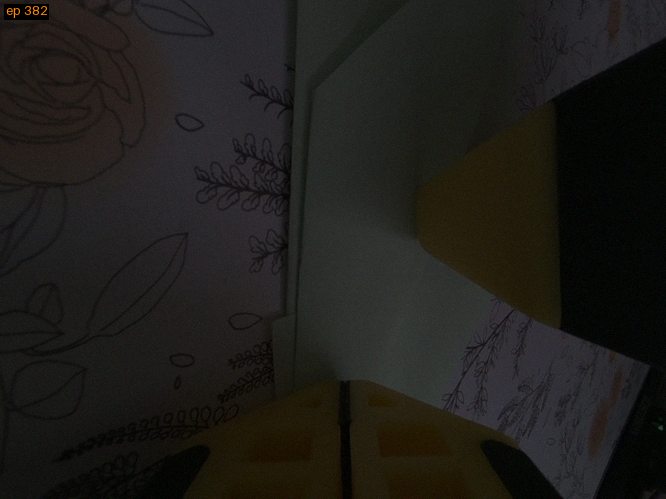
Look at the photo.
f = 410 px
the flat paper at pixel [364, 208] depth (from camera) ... 3.8 in
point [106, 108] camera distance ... 2.3 in
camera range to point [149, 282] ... 2.6 in
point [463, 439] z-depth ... 2.5 in
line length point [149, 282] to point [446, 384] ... 4.0 in
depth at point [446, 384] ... 5.2 in
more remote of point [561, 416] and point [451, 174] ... point [561, 416]
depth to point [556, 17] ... 6.1 in
